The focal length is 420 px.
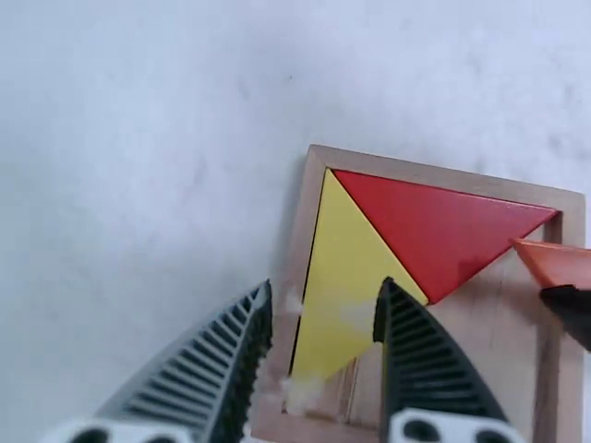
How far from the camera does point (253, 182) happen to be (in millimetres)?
187

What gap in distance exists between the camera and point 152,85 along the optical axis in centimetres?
19.8

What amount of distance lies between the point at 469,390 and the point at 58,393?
153 mm

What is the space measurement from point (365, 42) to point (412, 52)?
0.077 feet

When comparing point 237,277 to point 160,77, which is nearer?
point 237,277

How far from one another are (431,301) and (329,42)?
0.132 m

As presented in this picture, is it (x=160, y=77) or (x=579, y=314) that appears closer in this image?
(x=579, y=314)

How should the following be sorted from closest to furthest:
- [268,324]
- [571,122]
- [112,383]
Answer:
[268,324]
[112,383]
[571,122]

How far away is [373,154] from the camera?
18.5cm

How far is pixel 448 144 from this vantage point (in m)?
0.194

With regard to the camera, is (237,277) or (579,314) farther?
(237,277)

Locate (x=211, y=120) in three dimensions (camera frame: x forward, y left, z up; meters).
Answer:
(0.194, 0.039, 0.048)

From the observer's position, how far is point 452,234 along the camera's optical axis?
0.575 feet

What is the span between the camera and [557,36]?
21.0 centimetres

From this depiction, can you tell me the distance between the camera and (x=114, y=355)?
16.7cm

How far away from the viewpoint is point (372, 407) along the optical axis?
16.3cm

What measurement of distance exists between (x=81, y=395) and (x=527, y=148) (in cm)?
21.8

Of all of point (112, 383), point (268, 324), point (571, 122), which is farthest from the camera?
point (571, 122)

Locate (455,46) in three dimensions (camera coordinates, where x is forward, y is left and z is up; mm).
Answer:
(207, -79, 87)

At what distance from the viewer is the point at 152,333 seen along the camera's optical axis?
0.169m

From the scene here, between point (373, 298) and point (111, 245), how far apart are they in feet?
0.369

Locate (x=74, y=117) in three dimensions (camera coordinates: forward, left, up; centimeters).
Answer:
(19.3, 10.2, 4.8)

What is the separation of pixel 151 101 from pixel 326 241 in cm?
10.5
